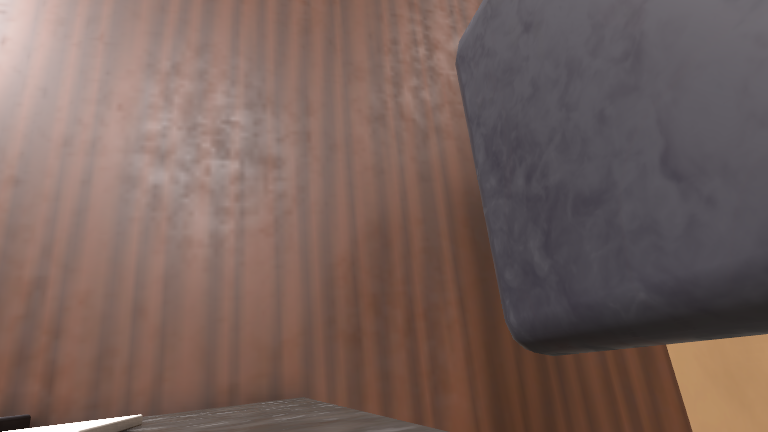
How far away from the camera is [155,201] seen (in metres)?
0.76

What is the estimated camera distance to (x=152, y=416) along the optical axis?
0.63 m

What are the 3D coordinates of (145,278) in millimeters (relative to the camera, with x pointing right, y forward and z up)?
(-385, 717, -101)

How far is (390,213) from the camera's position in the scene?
87.0cm

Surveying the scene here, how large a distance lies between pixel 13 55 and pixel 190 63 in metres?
0.29

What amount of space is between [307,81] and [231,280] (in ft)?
1.44

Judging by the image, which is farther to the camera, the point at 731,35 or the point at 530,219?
the point at 530,219

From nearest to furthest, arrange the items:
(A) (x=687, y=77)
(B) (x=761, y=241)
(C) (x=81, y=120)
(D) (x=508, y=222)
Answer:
(B) (x=761, y=241) → (A) (x=687, y=77) → (D) (x=508, y=222) → (C) (x=81, y=120)

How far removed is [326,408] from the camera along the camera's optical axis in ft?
1.24

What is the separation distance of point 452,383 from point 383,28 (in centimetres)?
78.1

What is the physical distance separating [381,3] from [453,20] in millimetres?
184

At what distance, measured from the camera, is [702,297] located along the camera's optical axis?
318 millimetres

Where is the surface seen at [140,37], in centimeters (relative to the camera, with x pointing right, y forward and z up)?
(-47.4, 86.4, 34.7)

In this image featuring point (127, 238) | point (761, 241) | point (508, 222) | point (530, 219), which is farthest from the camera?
point (127, 238)

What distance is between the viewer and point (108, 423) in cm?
34.3

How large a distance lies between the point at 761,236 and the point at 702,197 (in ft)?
0.15

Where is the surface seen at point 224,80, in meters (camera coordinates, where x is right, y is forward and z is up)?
(-0.315, 0.878, 0.268)

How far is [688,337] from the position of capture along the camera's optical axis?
0.36 meters

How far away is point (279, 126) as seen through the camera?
2.868 feet

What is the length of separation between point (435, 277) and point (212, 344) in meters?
0.41

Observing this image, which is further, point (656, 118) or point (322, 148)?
point (322, 148)

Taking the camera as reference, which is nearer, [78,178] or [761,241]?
[761,241]

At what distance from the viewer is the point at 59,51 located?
81.2 centimetres
